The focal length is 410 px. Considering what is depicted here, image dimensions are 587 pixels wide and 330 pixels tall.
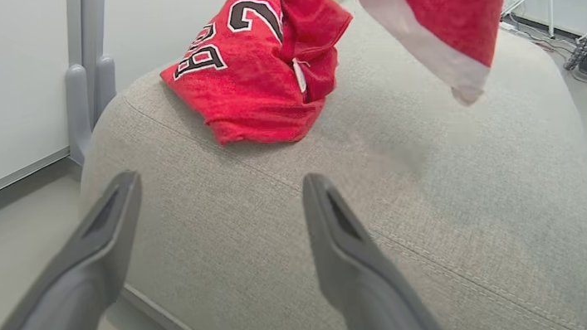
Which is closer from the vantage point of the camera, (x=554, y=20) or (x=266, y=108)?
(x=266, y=108)

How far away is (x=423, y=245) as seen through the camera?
339 millimetres

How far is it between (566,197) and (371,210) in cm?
19.6

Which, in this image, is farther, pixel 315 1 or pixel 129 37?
pixel 129 37

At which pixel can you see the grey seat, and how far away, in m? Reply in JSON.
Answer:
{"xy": [424, 211], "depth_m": 0.355}

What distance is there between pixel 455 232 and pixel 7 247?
612mm

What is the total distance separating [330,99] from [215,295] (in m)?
0.236

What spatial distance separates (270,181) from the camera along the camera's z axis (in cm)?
35.7

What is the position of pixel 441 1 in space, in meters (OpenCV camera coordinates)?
(0.107, -0.121, 0.320)

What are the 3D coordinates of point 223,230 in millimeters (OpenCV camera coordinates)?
(-62, 59, 361)

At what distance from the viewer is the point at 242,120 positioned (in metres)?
0.353

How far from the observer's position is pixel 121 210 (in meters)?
0.083

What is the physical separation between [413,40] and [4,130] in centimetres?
57.3

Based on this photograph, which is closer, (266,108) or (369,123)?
(266,108)

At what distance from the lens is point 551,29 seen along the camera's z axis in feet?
8.822

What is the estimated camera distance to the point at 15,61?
519 mm

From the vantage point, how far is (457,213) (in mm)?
359

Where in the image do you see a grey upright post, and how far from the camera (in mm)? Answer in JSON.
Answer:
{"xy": [87, 3], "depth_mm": 605}

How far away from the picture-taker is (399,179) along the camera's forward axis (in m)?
0.372
